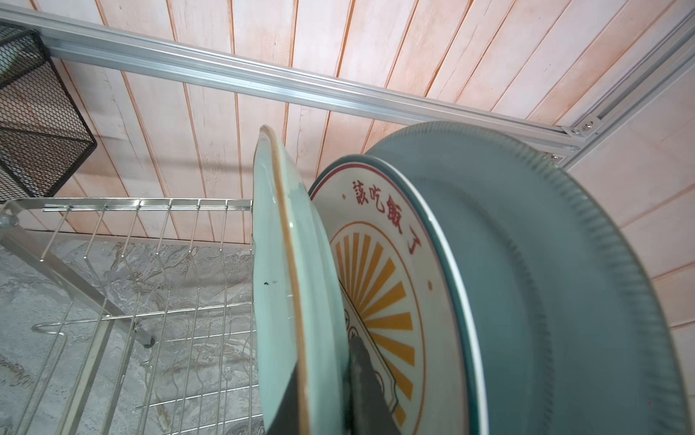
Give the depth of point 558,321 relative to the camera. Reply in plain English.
8 centimeters, roughly.
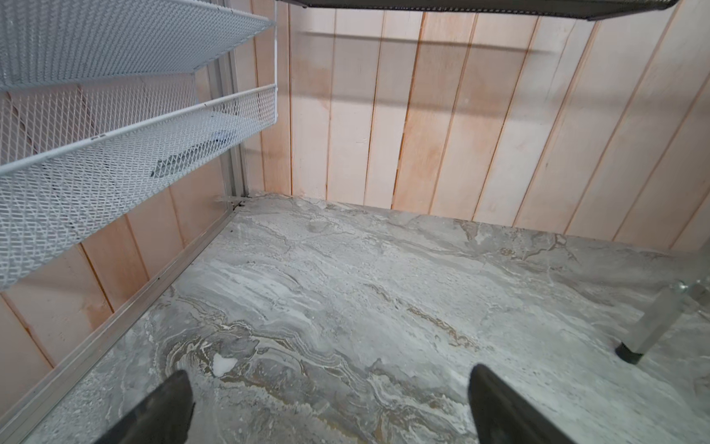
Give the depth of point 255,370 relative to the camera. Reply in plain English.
23 centimeters, roughly.
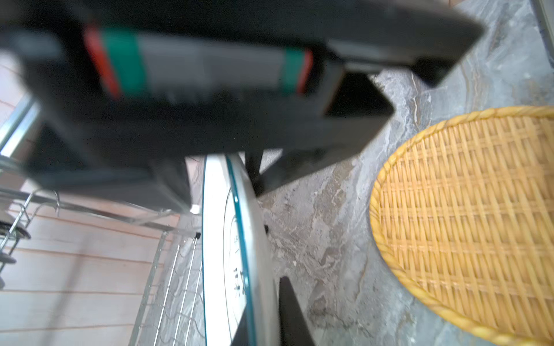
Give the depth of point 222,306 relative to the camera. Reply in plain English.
18 centimeters, roughly.
